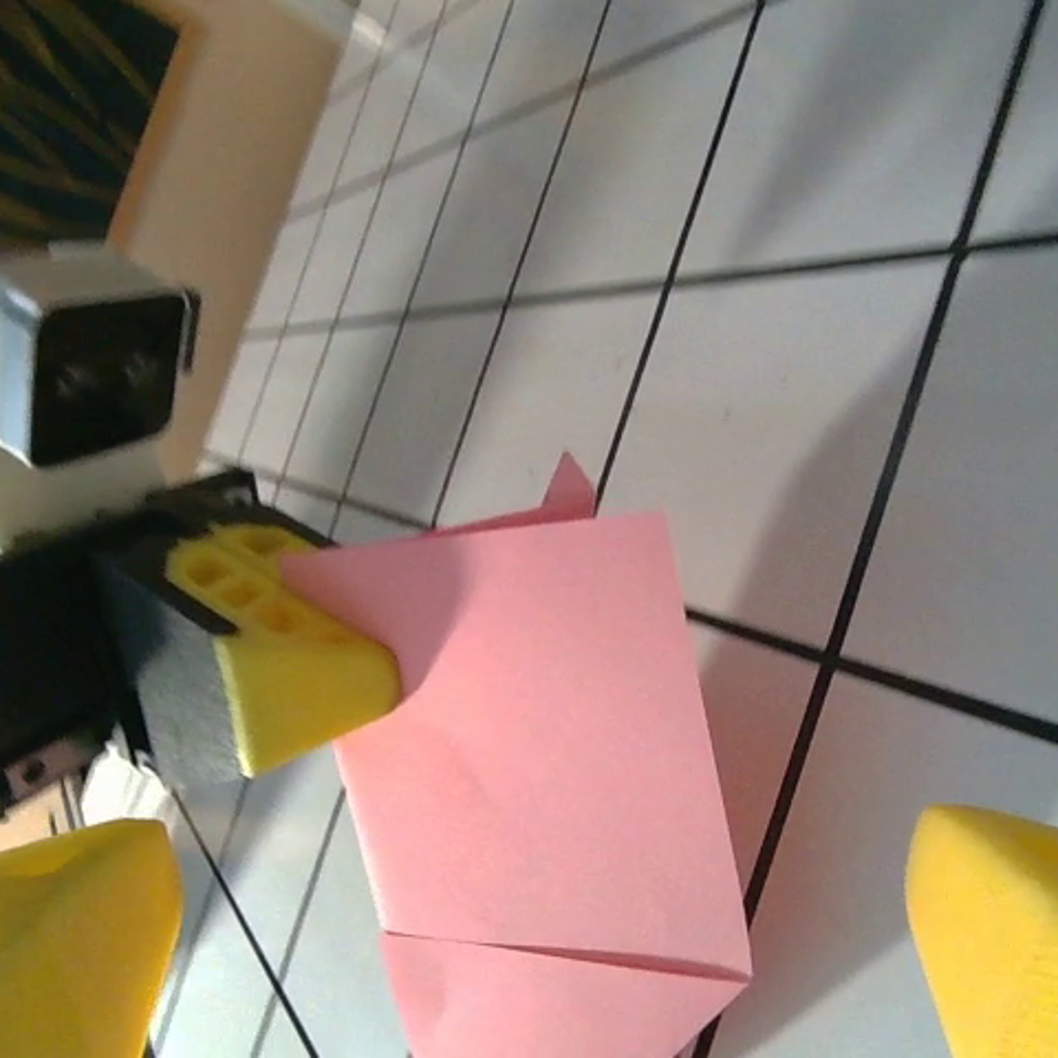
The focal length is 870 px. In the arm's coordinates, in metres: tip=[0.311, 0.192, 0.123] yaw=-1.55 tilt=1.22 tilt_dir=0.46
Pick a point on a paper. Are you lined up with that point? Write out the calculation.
Paper: pixel (563, 728)
Going straight down, the gripper lands at: (1013, 933)
Offset right in the image ≈ -0.052 m
Offset up in the image ≈ 0.041 m
Image right, in the arm's axes = (cos(yaw), sin(yaw)) = (cos(-1.55), sin(-1.55)) = (0.021, -1.000)
Image up, in the arm's axes = (-sin(yaw), cos(yaw)) = (1.000, 0.021)
Move = offset right × image right + offset up × image up = -0.052 × (0.021, -1.000) + 0.041 × (1.000, 0.021) = (0.040, 0.053) m
New position = tip + move = (0.311, 0.192) + (0.040, 0.053) = (0.351, 0.245) m
Length of the move = √(0.040² + 0.053²) = 0.066 m
Lined up (within 0.02 m)? 0.066 ≥ 0.02, so no
